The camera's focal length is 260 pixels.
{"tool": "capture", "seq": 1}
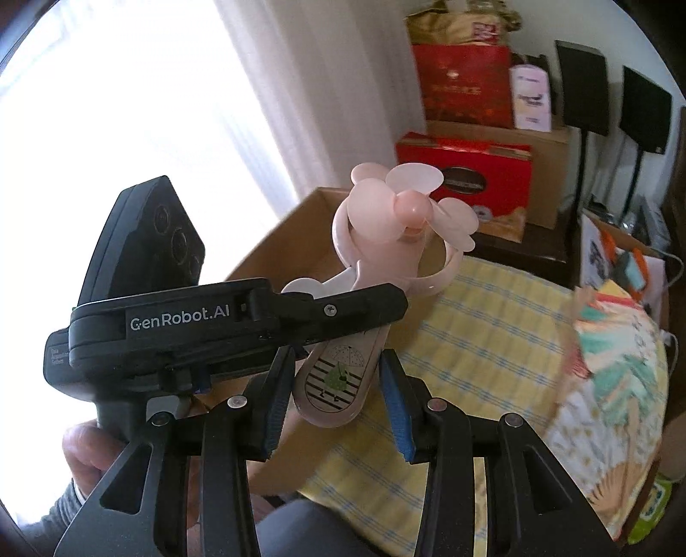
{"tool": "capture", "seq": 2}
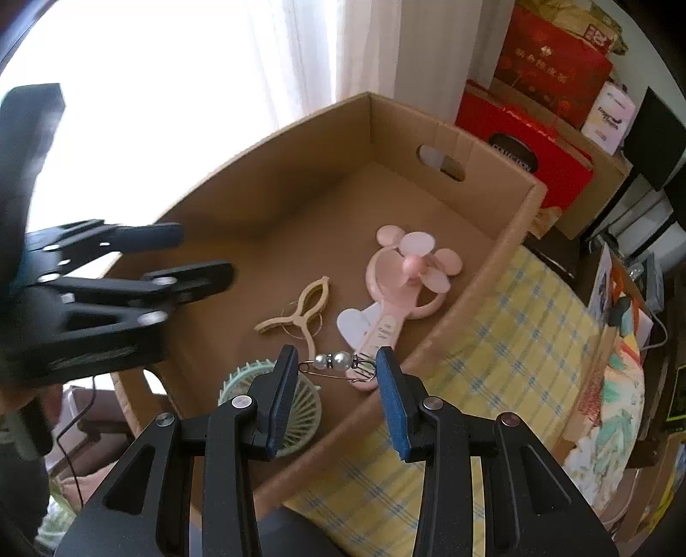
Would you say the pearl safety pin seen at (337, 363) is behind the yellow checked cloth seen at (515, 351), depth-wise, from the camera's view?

No

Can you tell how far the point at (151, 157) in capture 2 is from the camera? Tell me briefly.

That's 24.3 cm.

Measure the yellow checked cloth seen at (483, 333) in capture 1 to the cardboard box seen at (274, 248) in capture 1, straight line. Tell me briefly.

Roughly 32.4 cm in a straight line.

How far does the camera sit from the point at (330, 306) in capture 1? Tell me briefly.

About 11.0 cm.

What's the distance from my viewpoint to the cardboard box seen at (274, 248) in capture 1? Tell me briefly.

Its depth is about 40.1 cm.

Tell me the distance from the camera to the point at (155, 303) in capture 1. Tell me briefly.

Estimated at 7.0 cm.

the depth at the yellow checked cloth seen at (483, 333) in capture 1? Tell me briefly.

28.8 cm, roughly.

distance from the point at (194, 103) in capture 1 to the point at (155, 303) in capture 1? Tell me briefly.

35.7 cm or so.

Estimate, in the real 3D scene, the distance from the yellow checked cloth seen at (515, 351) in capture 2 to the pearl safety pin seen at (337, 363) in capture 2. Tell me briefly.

Roughly 22.0 cm.

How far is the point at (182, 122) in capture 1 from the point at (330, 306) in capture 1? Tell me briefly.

Estimated: 36.6 cm.

